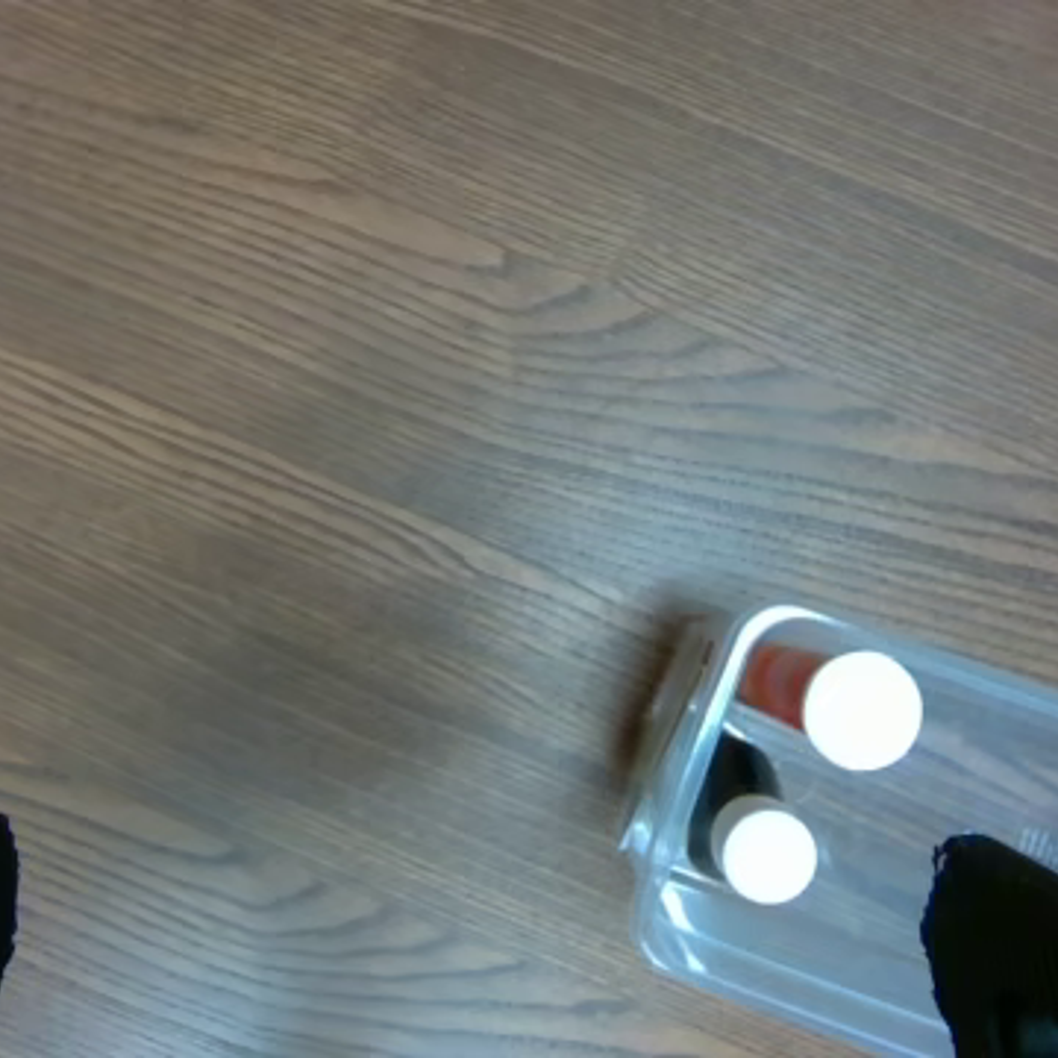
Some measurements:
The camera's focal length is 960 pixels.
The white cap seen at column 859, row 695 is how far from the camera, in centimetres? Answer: 27.7
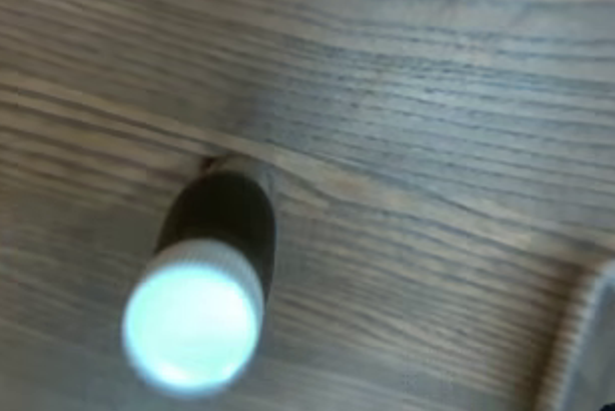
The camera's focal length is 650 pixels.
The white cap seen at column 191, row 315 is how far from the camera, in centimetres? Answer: 13.8
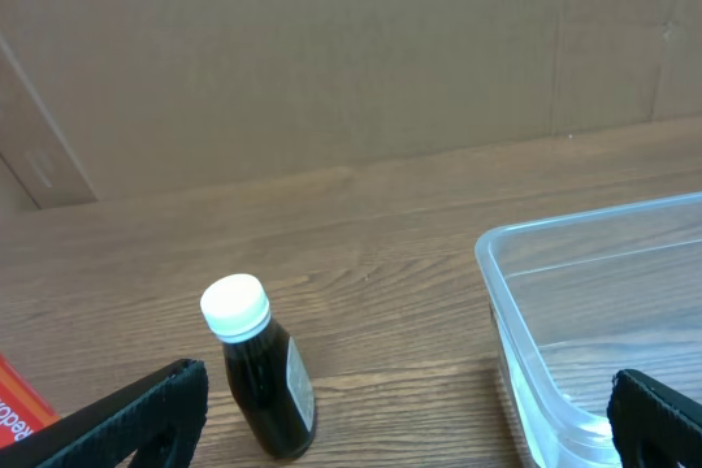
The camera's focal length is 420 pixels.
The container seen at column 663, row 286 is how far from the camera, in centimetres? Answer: 29.3
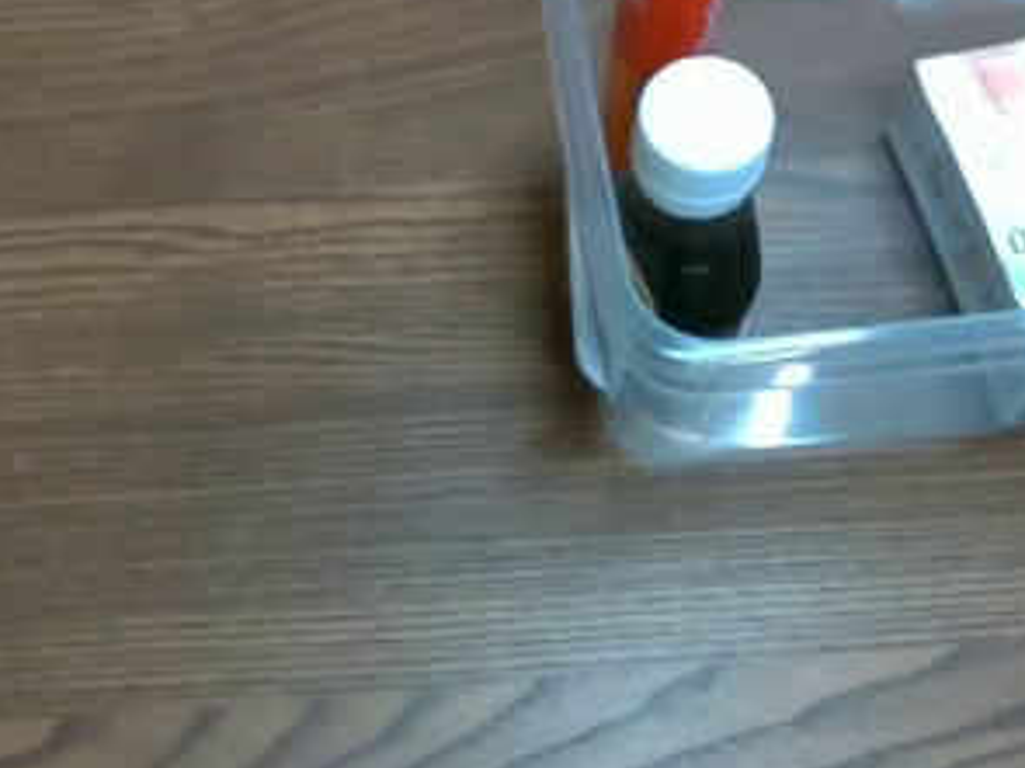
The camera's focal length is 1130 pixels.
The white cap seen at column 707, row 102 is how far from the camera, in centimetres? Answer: 24.2
